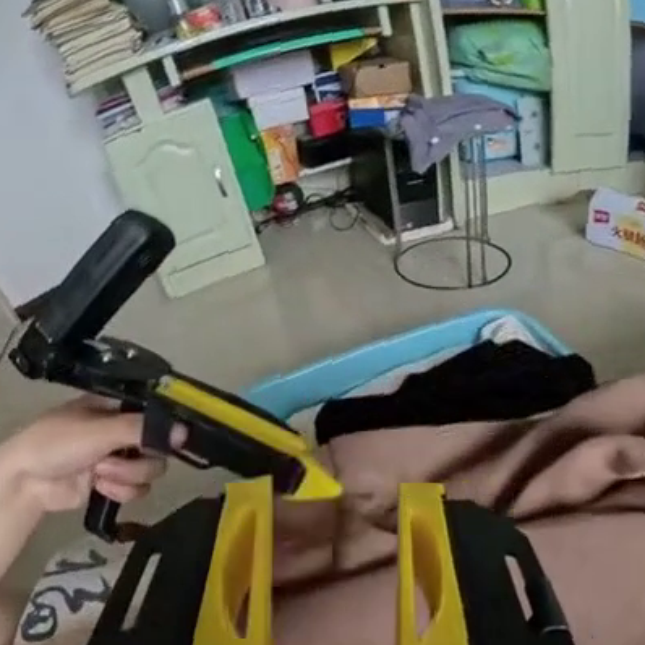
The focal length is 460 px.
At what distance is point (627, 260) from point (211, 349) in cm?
165.1

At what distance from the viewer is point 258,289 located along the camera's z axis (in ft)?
6.48

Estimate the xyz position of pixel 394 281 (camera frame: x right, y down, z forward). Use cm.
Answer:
(27.1, -16.3, 178.3)

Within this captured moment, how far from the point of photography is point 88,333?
0.24 meters

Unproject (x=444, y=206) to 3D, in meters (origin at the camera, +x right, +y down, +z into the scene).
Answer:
(0.520, -0.526, 2.016)

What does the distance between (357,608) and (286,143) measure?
7.263ft

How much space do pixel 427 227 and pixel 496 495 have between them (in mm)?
1884

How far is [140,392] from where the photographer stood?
23.4 centimetres

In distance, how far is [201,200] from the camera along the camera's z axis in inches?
77.14

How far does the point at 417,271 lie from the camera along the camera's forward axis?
71.41 inches

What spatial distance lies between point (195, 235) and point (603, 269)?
5.412 feet

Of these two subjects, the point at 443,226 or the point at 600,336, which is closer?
the point at 600,336

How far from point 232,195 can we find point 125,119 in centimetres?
56.5

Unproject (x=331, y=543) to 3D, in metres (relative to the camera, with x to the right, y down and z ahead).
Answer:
(0.005, 0.127, 0.245)

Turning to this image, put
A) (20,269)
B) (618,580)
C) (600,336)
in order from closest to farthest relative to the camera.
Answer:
1. (618,580)
2. (600,336)
3. (20,269)

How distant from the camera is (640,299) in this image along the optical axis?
1436 millimetres

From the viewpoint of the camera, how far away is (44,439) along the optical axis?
0.23m

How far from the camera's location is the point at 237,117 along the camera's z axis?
79.40 inches

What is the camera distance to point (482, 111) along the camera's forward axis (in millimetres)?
1339

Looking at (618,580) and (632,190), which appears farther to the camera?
(632,190)

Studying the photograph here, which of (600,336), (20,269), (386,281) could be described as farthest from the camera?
(20,269)

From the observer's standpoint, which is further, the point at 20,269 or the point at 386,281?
the point at 20,269

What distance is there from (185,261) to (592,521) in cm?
202.8
